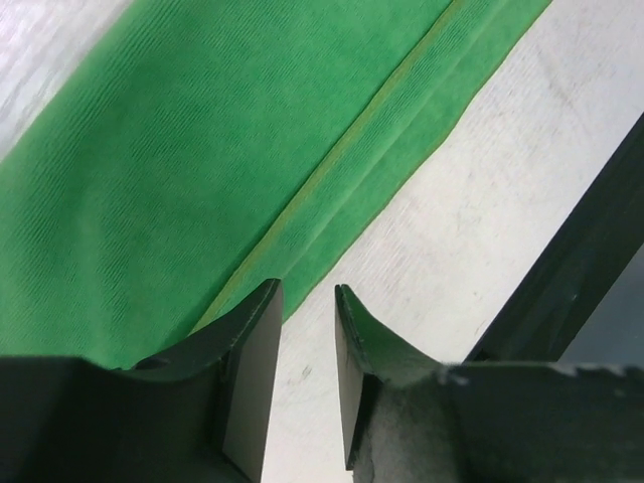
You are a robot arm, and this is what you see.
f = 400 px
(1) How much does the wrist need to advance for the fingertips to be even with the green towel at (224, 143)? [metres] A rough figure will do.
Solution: 0.07m.
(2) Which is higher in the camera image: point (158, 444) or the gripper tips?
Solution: The gripper tips.
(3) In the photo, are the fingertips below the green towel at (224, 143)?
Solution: Yes.
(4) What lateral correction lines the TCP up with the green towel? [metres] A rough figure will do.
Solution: 0.04m to the left.
